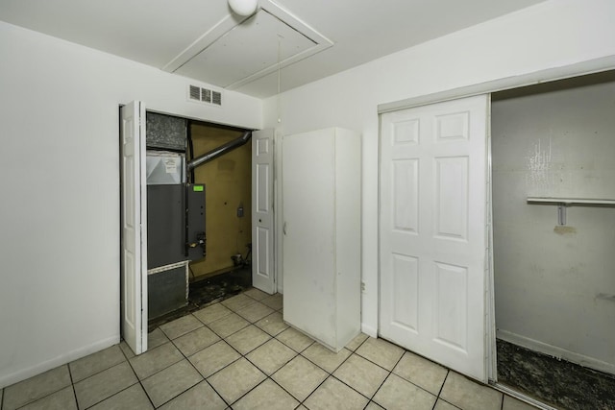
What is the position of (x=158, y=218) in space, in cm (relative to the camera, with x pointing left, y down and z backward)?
(167, 15, -285)

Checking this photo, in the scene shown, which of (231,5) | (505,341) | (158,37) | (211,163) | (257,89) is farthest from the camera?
(211,163)

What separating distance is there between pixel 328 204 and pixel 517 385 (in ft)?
6.43

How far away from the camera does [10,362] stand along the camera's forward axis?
1.90 metres

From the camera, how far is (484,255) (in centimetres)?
189

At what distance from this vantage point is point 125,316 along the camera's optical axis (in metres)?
2.40

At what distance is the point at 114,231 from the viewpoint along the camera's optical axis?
2373 millimetres

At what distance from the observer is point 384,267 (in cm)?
241

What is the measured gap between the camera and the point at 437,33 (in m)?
1.97

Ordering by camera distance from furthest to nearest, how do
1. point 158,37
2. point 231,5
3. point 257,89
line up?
point 257,89
point 158,37
point 231,5

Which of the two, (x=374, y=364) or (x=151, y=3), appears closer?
(x=151, y=3)

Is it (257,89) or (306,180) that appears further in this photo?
(257,89)

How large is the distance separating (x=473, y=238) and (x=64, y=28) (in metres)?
3.46

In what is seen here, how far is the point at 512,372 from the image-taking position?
6.73ft

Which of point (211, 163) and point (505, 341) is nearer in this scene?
point (505, 341)

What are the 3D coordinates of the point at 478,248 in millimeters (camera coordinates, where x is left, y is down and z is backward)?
(-1276, 323, -1910)

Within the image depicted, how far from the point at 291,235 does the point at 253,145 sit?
1.63m

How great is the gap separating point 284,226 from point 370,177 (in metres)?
0.98

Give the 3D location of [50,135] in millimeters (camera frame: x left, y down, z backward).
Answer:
(2051, -552, -2037)

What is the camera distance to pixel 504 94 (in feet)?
7.63

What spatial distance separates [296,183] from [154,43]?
168 centimetres

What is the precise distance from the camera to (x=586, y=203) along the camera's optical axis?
2029 millimetres

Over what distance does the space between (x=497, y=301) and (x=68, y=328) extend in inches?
153
